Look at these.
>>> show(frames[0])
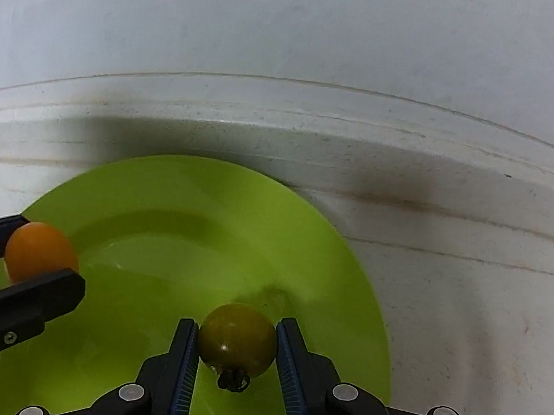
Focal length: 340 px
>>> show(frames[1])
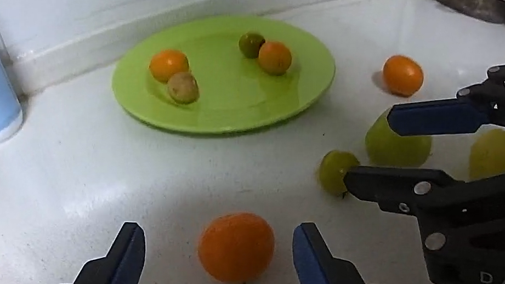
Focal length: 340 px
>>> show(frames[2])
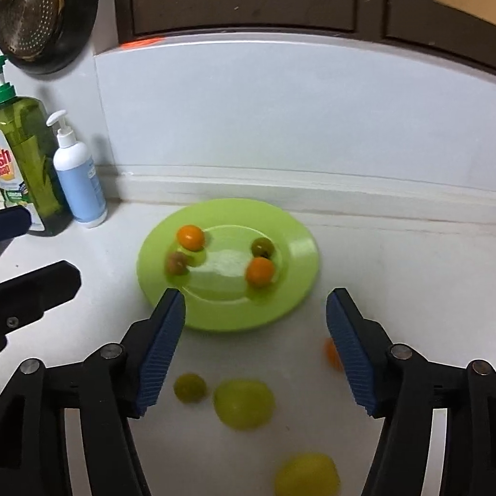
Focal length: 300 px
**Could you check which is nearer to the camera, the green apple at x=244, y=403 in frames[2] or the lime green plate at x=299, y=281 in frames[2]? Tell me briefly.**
The green apple, I think.

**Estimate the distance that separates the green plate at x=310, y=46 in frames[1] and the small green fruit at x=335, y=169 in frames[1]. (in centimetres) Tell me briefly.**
Estimated: 18.4 centimetres.

